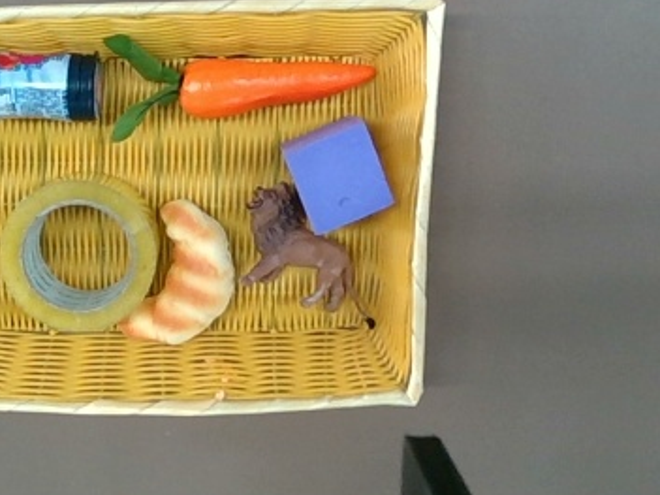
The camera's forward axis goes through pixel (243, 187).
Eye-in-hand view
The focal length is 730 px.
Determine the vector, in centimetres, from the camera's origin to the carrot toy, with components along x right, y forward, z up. (-2.0, 51.2, 6.9)
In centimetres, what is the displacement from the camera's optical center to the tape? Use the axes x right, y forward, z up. (-12.9, 52.7, -8.7)
